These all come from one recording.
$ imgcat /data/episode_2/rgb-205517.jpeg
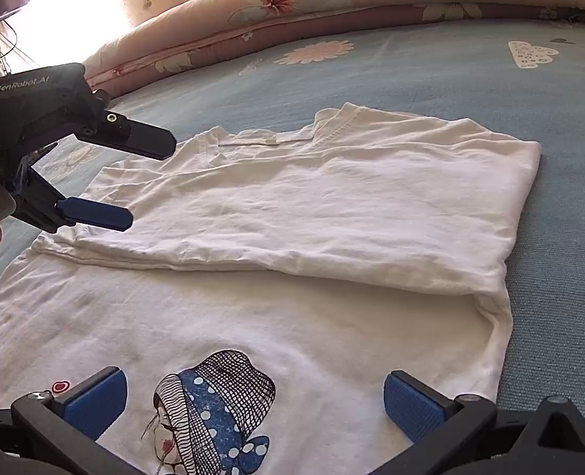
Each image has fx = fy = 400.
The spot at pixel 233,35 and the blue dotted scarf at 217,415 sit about 949 mm from each other.
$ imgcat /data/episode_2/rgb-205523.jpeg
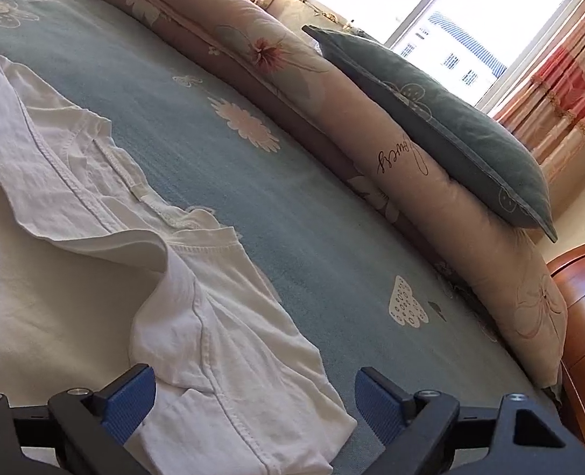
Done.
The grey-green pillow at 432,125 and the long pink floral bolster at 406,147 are 111 mm apart.
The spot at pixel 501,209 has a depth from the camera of 791 mm.
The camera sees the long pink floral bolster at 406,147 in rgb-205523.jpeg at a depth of 769 mm.
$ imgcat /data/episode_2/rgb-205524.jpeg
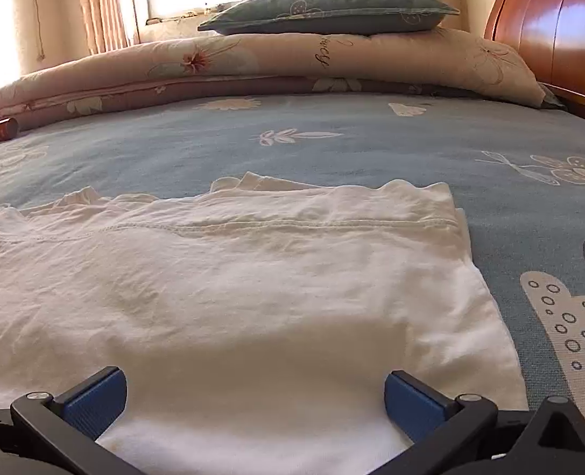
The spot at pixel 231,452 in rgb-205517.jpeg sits 147 mm from the camera.
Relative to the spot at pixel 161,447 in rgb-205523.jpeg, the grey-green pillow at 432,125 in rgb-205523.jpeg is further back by 673 mm.
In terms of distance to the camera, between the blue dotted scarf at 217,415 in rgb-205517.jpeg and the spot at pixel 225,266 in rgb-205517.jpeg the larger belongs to the spot at pixel 225,266 in rgb-205517.jpeg.
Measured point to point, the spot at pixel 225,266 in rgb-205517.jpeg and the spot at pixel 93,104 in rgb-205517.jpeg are 124 mm apart.
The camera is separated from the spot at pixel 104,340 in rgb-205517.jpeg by 228 mm.
